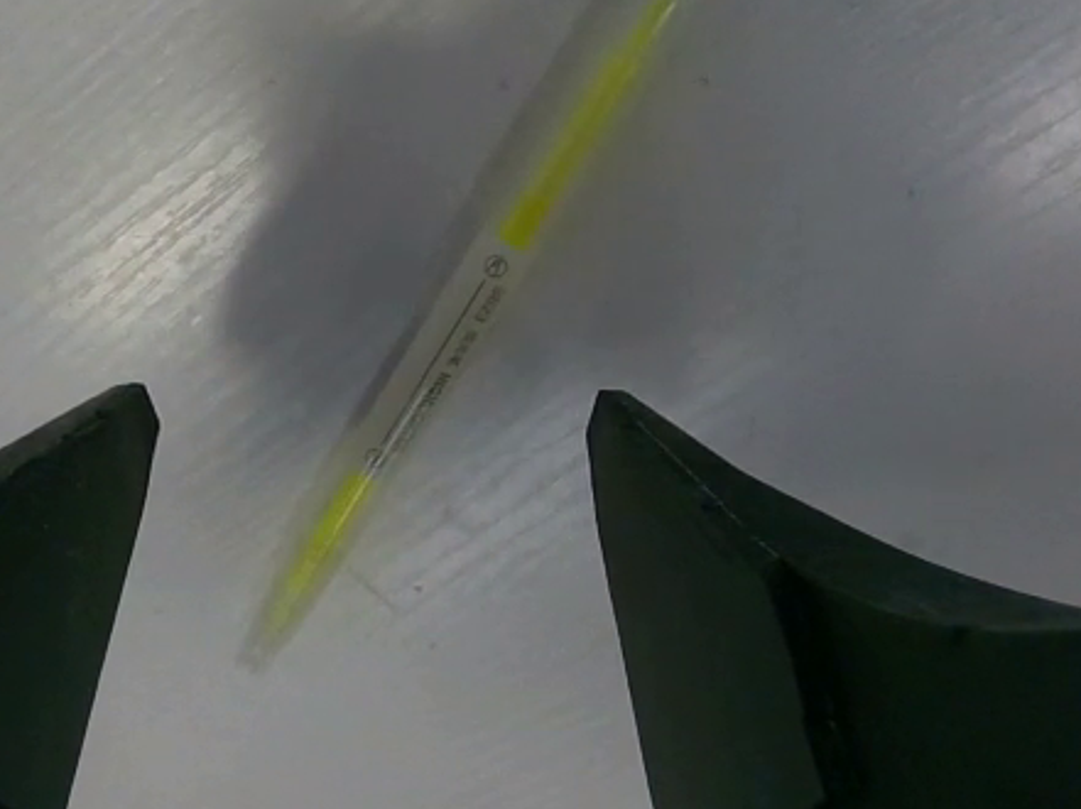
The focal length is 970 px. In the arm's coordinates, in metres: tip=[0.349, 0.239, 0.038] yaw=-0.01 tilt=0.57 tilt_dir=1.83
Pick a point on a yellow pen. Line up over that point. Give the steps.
Yellow pen: pixel (604, 64)
Spot straight below the gripper: (390, 366)
Gap right in the picture ~ 0.032 m
Gap up in the picture ~ 0.051 m
Picture right, in the arm's axes = (cos(yaw), sin(yaw)) = (cos(-0.01), sin(-0.01)) = (1.000, -0.010)
Picture up, in the arm's axes = (-sin(yaw), cos(yaw)) = (0.010, 1.000)
Move = gap right * picture right + gap up * picture up = 0.032 * (1.000, -0.010) + 0.051 * (0.010, 1.000) = (0.033, 0.051) m
New position = tip + move = (0.349, 0.239) + (0.033, 0.051) = (0.382, 0.290) m
Length of the move = sqrt(0.033**2 + 0.051**2) = 0.061 m
Lined up already (within 0.02 m)? 0.061 >= 0.02, so no
